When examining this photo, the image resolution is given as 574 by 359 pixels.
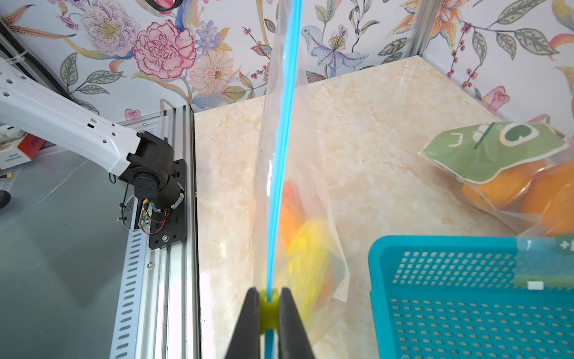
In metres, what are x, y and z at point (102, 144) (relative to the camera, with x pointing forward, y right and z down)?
(0.333, -0.280, -0.050)

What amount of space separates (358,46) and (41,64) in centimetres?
83.2

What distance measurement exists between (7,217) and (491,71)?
117.4 centimetres

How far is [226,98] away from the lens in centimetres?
70.6

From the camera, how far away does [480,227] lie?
410 millimetres

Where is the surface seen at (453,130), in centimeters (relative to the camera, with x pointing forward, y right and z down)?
(41.8, 28.7, -8.0)

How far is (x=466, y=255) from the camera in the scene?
0.305 metres

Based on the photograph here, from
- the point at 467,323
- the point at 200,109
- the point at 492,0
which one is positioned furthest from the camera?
the point at 200,109

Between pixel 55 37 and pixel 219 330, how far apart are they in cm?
67.3

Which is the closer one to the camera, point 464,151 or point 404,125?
point 464,151

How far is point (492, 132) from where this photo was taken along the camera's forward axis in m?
0.381

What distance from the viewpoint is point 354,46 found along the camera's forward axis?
0.702 meters

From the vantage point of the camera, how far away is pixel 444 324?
1.111ft

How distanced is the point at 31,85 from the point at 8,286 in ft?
1.246

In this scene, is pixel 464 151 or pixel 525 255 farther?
pixel 464 151

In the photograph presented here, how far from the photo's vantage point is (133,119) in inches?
26.16

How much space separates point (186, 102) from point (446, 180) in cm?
68.4

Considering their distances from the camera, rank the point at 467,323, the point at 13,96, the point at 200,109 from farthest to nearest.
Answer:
the point at 200,109 → the point at 467,323 → the point at 13,96

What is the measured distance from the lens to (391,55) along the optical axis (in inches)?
29.76

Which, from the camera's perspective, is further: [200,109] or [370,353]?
[200,109]

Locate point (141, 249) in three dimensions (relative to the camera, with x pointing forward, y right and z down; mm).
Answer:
(435, -284, 125)

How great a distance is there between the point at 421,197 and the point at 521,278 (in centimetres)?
17.7

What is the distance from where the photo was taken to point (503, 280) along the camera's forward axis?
1.096 ft
